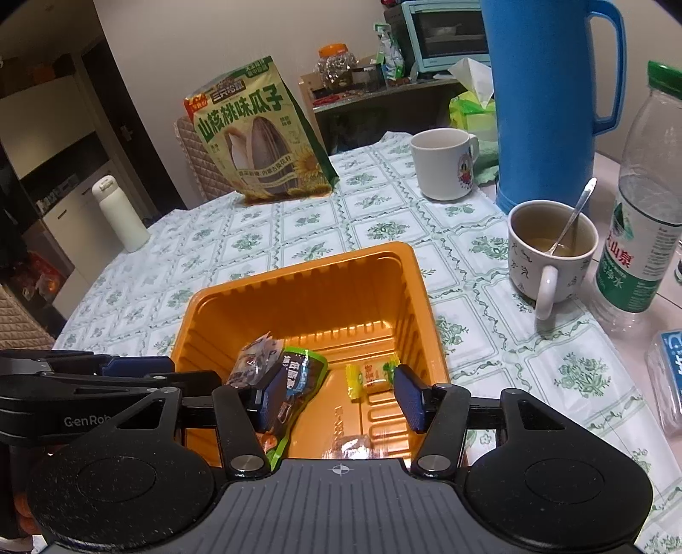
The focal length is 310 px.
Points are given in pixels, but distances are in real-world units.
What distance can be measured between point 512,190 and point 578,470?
1.185 feet

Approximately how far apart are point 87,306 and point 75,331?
2.87 inches

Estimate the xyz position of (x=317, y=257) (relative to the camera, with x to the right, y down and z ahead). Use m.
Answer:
(-0.028, -0.047, 0.394)

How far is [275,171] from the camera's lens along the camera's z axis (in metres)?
0.50

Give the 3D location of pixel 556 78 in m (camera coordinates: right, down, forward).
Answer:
(0.205, -0.206, 0.197)

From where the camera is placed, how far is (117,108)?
6.982 ft

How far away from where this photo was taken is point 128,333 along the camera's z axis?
40.0cm

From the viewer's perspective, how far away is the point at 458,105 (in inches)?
20.18

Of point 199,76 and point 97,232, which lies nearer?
point 199,76

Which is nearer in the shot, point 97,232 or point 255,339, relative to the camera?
point 255,339

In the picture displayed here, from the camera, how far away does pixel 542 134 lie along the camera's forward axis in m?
0.25

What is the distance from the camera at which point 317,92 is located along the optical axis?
1041 millimetres

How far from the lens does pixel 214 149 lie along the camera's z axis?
48.5cm

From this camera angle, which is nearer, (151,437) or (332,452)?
(151,437)

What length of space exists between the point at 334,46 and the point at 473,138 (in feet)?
3.17

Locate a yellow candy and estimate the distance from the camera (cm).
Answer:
(370, 376), 24.2 cm

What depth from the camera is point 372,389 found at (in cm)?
24.0

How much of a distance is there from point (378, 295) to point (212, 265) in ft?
0.95
